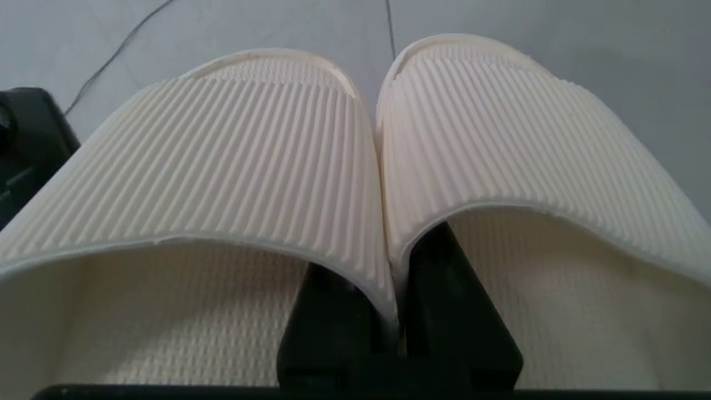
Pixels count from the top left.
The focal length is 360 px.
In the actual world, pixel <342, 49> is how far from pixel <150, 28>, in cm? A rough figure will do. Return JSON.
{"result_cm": 56}
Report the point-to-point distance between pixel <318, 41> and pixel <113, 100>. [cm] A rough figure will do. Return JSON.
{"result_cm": 57}
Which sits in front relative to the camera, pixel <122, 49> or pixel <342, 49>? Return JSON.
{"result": "pixel <342, 49>"}
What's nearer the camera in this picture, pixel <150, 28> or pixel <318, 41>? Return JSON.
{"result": "pixel <318, 41>"}
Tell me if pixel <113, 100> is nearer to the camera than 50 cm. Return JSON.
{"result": false}
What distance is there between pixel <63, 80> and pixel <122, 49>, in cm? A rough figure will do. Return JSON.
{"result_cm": 22}
